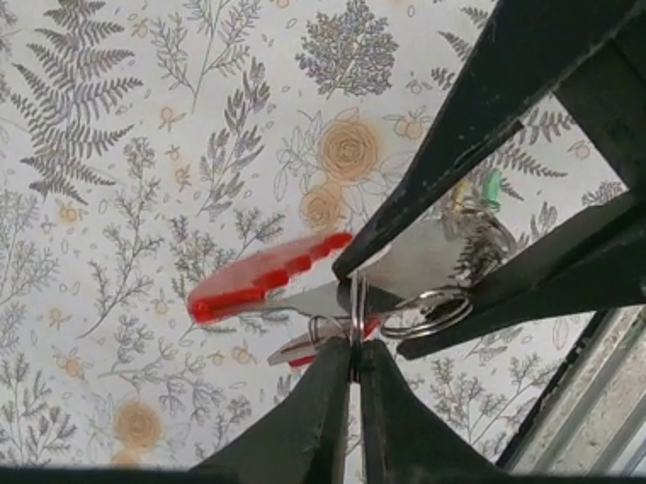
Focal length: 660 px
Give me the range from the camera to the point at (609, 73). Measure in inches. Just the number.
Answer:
5.0
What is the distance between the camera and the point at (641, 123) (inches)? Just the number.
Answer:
5.0
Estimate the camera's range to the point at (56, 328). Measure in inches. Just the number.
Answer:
19.9
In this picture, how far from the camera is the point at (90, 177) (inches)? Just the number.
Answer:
18.7
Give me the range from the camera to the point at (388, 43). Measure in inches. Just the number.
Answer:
15.8
